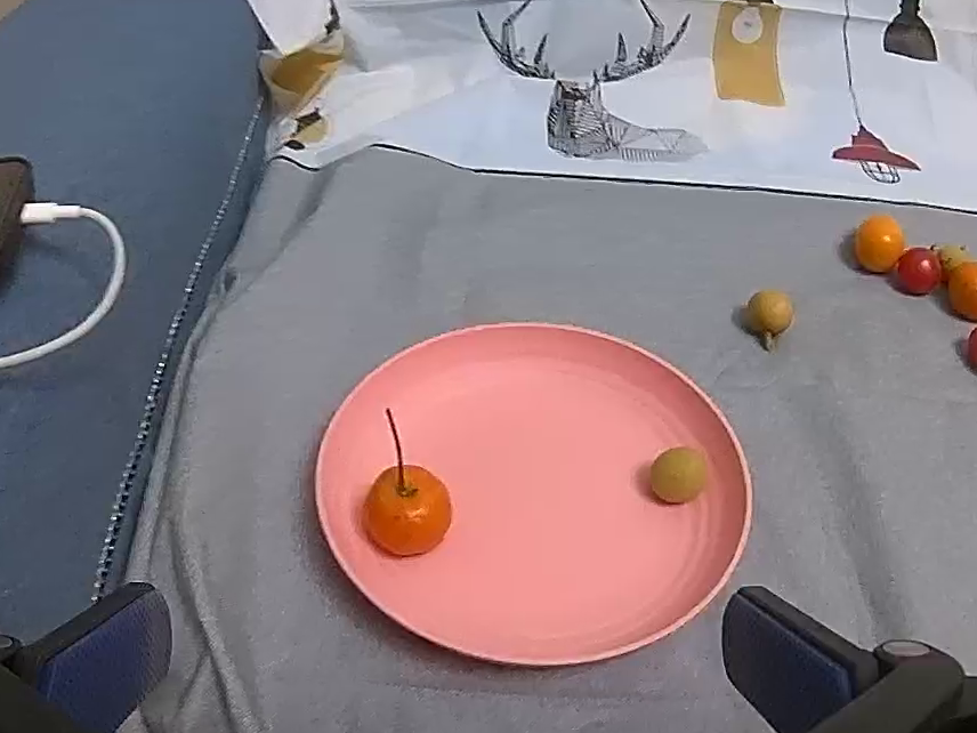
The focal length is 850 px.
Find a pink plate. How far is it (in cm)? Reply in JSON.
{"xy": [533, 596], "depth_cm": 36.1}
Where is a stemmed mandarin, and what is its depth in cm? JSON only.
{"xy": [408, 513], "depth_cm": 35.9}
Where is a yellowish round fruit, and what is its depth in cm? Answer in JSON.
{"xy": [678, 476], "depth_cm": 38.8}
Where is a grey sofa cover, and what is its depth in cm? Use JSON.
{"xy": [933, 539], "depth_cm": 37.5}
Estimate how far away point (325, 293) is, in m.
0.491
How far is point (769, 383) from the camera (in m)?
0.458
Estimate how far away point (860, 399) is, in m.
0.447
